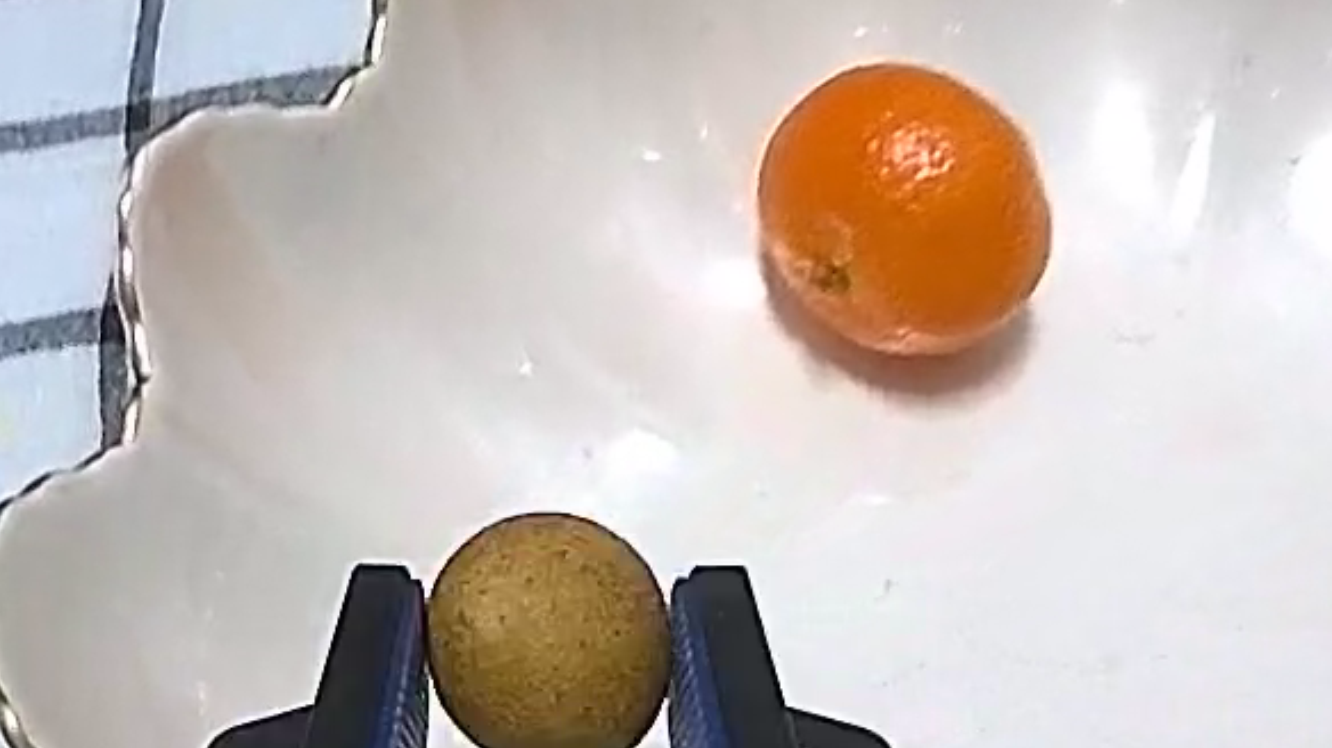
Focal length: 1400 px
**Question:** If the orange at 904,236 and the small tan fruit at 546,641 were lined up directly in front of the lens without changing how far each is from it, which would stay fully visible, the small tan fruit at 546,641 or the orange at 904,236?
**Answer:** The small tan fruit.

**Question:** Answer false or true: the small tan fruit at 546,641 is to the left of the orange at 904,236.
**Answer:** True.

**Question:** To get the small tan fruit at 546,641 sliding away from the orange at 904,236, which side of it do I hit, left or right, camera view?
**Answer:** Right.

**Question:** Is `depth(the orange at 904,236) - depth(the small tan fruit at 546,641)` negative or positive?
**Answer:** Positive.

